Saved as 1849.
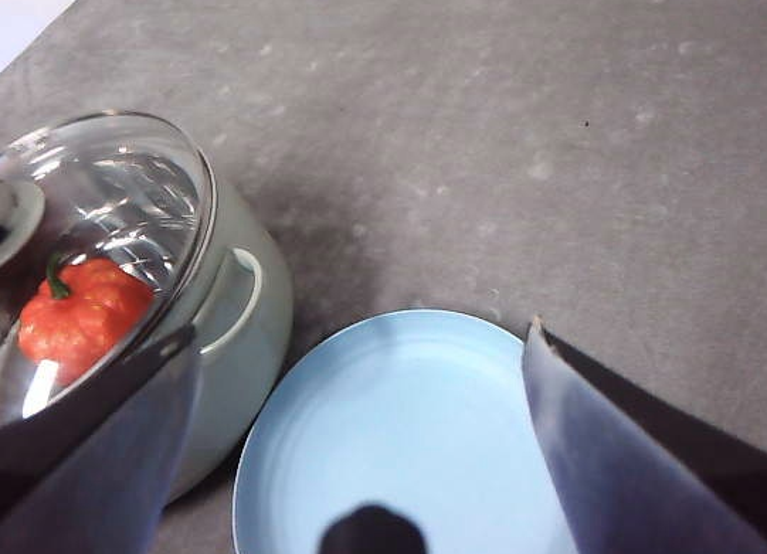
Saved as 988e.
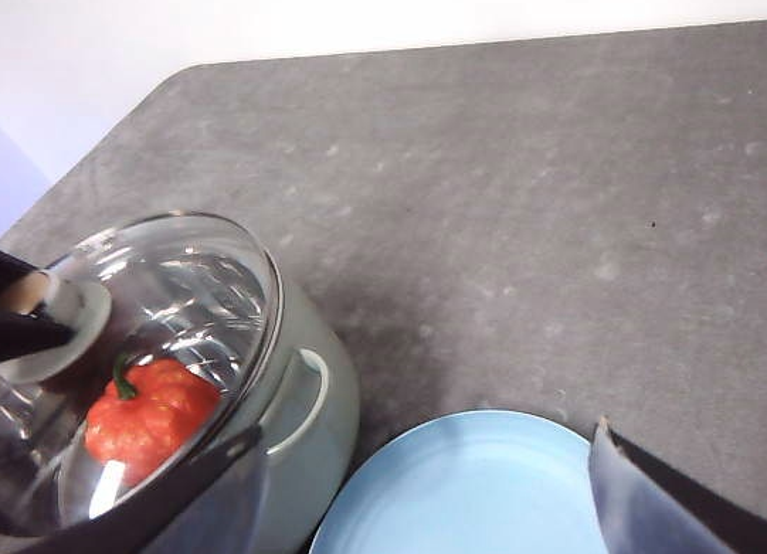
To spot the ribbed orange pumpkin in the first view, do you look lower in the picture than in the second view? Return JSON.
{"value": "no"}
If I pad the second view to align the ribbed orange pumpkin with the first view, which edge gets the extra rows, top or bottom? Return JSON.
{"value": "bottom"}
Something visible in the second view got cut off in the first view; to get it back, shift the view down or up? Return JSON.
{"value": "up"}
